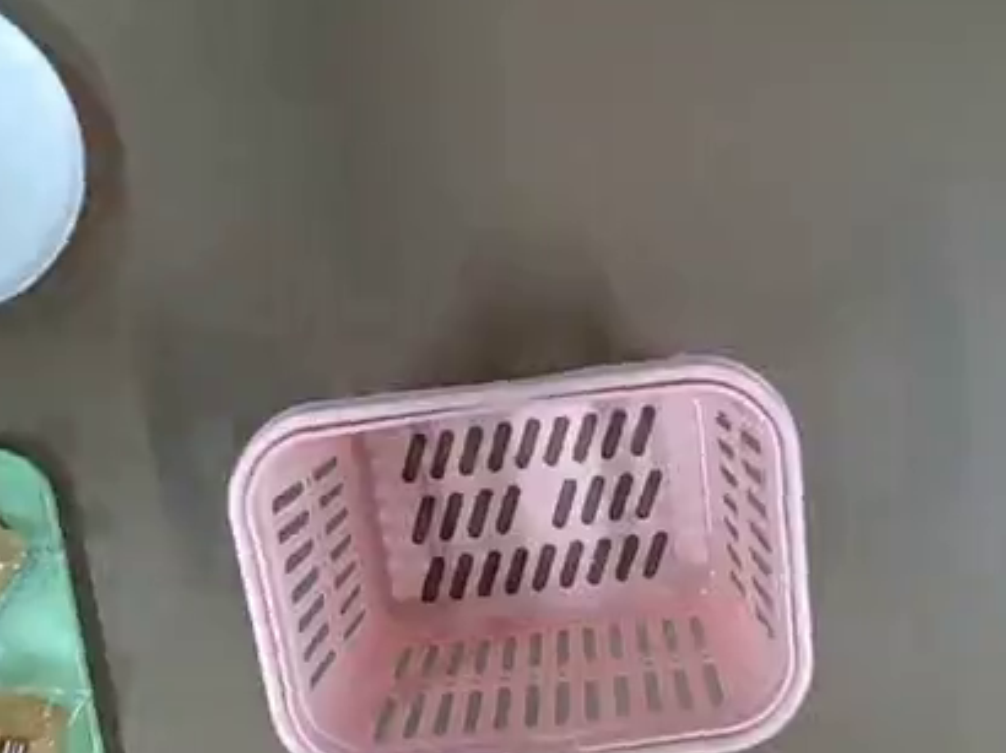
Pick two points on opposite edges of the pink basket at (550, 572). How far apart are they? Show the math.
True span ≈ 27.5 cm
Edges: (249, 602), (806, 546)
Span in pixels = √((806 - 249)² + (602 - 546)²) = 560 px
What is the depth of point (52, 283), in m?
0.591
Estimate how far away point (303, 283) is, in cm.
58.6
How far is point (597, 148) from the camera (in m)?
0.562
